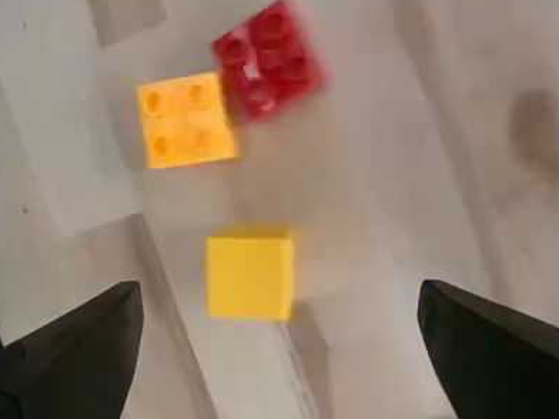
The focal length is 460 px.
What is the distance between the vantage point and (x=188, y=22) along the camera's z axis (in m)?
0.18

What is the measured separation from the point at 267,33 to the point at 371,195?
7.3 centimetres

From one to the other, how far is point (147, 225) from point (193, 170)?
32 mm

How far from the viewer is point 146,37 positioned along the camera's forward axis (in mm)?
188

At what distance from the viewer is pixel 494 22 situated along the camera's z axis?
0.567 ft

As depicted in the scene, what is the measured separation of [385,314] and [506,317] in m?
0.11

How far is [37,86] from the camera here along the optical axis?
0.643ft

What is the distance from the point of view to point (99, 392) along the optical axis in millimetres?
79

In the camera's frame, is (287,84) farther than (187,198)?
No

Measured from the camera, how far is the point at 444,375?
98 millimetres

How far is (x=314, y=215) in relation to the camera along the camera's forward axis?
0.19 metres

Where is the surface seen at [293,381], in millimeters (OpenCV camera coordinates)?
(6, 75, 201)

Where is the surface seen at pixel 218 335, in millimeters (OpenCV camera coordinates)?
(-27, 56, 202)

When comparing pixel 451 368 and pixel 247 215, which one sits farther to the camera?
pixel 247 215

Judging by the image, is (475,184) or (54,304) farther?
(54,304)

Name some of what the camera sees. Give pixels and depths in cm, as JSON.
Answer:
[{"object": "orange brick", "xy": [187, 121], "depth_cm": 17.0}, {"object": "red brick", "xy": [270, 57], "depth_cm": 16.3}, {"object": "yellow cube", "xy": [248, 277], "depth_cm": 16.6}]

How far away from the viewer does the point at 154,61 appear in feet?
0.62

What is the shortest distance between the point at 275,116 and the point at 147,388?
0.14 metres
